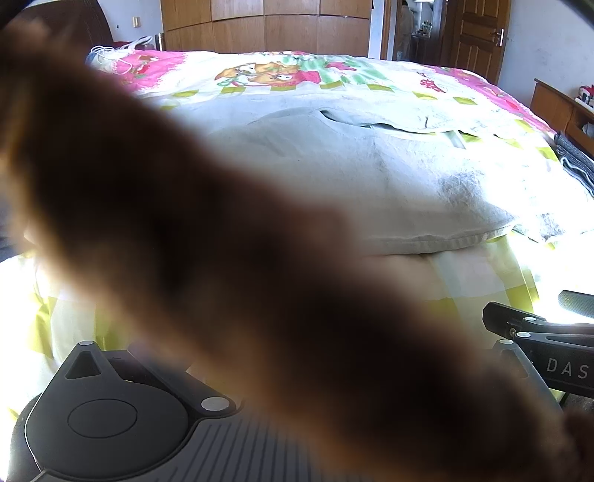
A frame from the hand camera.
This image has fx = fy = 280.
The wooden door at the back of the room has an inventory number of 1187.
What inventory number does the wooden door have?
The wooden door's inventory number is 1187.

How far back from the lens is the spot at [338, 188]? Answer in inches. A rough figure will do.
By my estimate, the spot at [338, 188] is 10 in from the camera.

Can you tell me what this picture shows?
A blurry brown furry shape cuts across the view of a bedroom, where a bed with colorful patterned bedding sits behind dark gripper parts.

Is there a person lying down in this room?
No, nobody is there.

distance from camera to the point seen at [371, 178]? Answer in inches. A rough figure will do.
From the lens, the point seen at [371, 178] is about 10 in away.

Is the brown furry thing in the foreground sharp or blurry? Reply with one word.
Blurry

